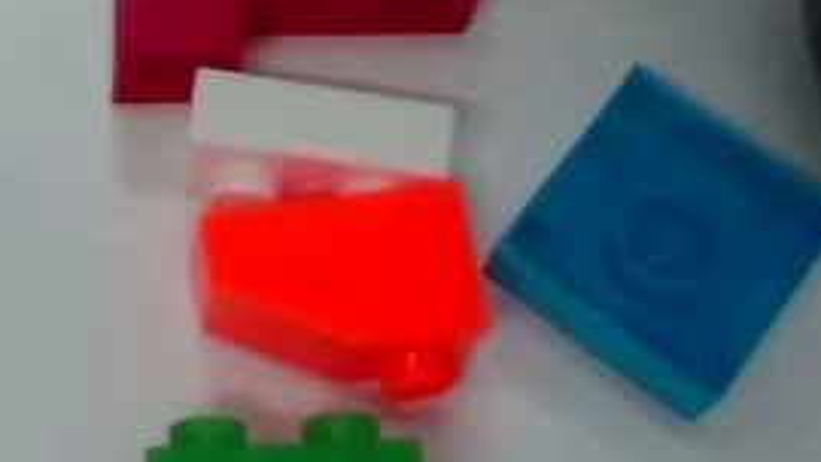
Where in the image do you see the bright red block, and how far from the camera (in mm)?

(336, 281), 213 mm

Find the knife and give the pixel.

I can't spot any knife.

